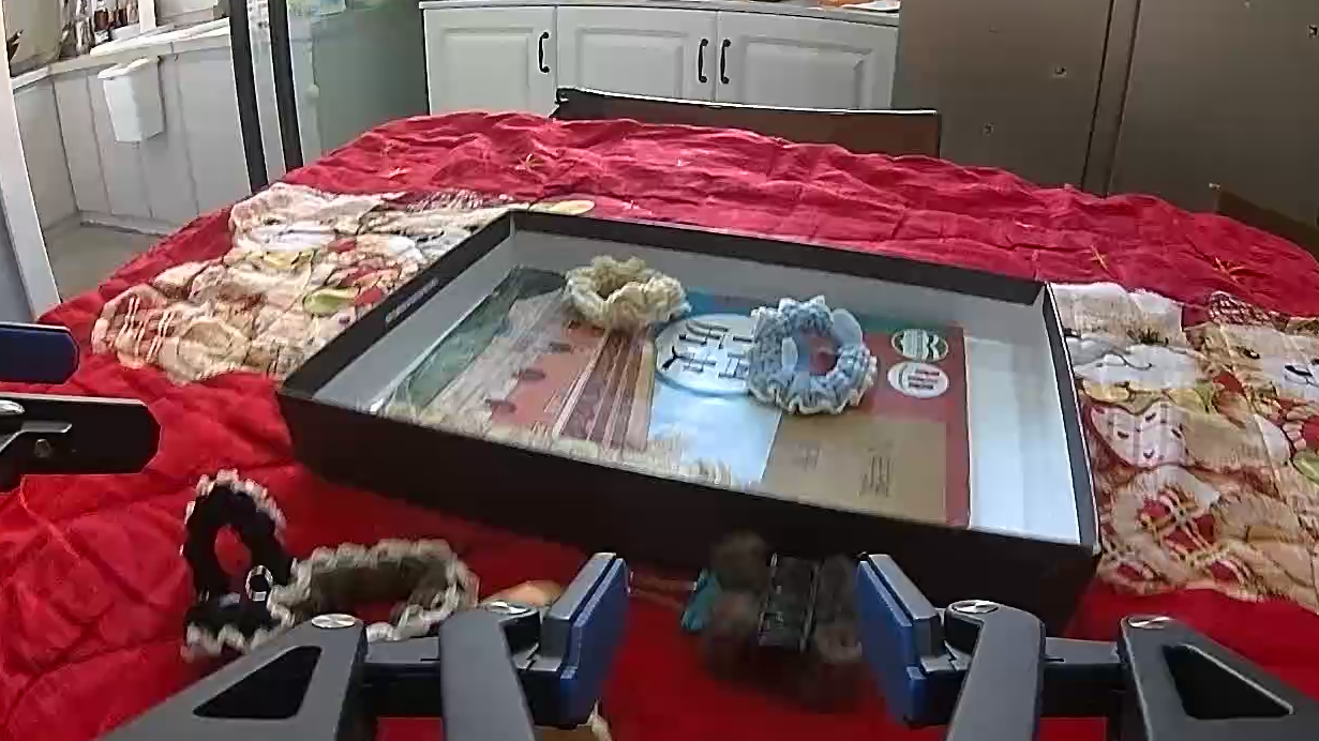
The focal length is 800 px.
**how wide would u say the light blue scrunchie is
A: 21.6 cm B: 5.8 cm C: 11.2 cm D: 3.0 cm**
B

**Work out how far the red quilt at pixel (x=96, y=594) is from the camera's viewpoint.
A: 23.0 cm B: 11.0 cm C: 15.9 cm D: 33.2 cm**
A

